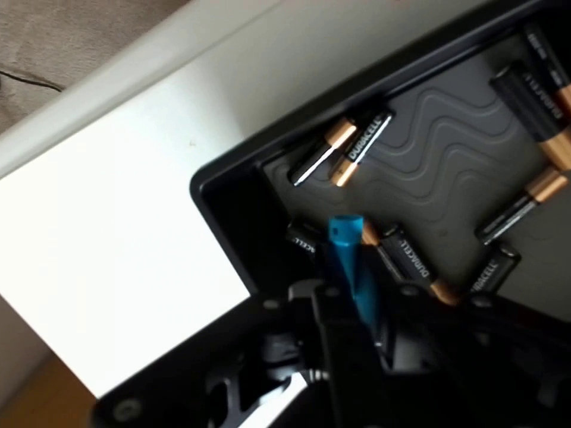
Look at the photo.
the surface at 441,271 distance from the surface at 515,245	3.7 cm
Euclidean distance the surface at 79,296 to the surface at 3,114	99.9 cm
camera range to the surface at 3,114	109.3 cm
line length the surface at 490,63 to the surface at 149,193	19.4 cm
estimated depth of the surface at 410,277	23.0 cm
